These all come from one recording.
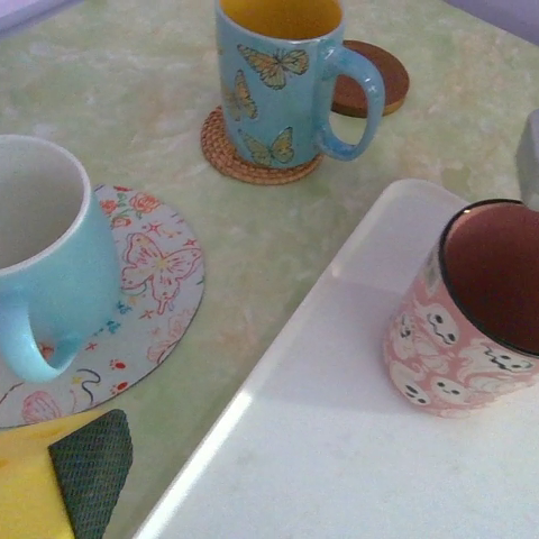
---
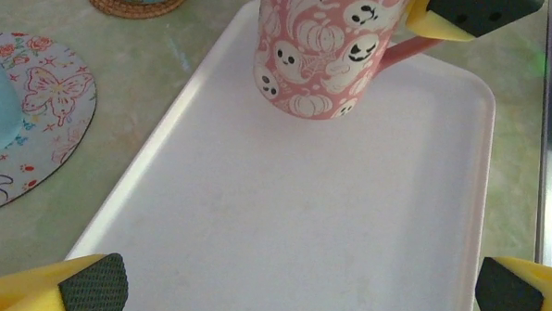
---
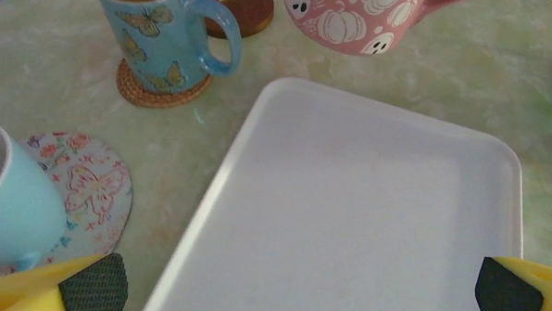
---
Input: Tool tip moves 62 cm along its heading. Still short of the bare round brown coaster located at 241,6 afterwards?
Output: No.
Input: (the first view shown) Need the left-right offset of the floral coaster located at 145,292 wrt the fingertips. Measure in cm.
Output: Left by 13.3 cm.
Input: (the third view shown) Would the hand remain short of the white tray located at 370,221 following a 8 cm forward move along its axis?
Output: Yes.
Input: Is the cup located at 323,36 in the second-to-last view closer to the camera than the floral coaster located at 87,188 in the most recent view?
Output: Yes.
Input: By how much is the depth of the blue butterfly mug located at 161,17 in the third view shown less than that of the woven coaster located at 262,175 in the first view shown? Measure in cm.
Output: 5.6 cm.
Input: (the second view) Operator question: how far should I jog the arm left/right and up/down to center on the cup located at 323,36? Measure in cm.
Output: Right by 1.2 cm; up by 2.3 cm.
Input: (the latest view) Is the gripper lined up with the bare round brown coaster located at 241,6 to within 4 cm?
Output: No.
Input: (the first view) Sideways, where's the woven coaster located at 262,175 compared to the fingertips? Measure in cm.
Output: Left by 6.7 cm.
